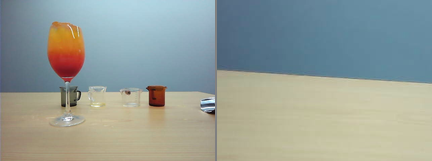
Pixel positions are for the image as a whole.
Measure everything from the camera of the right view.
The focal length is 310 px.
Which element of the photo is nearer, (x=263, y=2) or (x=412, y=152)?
(x=412, y=152)

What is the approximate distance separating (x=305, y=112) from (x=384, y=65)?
252 millimetres

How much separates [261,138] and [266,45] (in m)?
0.308

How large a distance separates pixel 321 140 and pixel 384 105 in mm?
176

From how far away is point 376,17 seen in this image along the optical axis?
679mm

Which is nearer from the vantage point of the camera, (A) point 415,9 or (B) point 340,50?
(A) point 415,9

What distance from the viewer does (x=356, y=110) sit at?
0.569 metres

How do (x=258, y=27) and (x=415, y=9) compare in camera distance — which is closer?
(x=415, y=9)

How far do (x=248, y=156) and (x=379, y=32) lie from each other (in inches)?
15.83

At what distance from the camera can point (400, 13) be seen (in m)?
0.670

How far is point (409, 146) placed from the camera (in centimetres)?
45.2

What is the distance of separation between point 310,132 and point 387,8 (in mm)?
335

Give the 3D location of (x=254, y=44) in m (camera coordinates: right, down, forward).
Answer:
(-0.153, -0.078, 0.732)

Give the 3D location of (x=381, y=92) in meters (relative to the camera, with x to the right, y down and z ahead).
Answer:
(0.121, 0.024, 0.659)

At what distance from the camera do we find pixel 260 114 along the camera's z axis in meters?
0.544

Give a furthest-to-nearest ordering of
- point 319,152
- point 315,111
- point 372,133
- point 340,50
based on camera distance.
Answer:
1. point 340,50
2. point 315,111
3. point 372,133
4. point 319,152

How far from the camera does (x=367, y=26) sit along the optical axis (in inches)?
27.07

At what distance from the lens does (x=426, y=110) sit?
0.571 meters

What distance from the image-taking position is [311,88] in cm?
66.6

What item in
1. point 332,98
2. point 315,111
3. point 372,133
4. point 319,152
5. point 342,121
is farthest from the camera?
point 332,98

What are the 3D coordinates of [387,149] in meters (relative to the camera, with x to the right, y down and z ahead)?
(0.090, 0.101, 0.441)

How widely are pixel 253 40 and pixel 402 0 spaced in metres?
0.337

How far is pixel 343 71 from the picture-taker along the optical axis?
0.732 meters
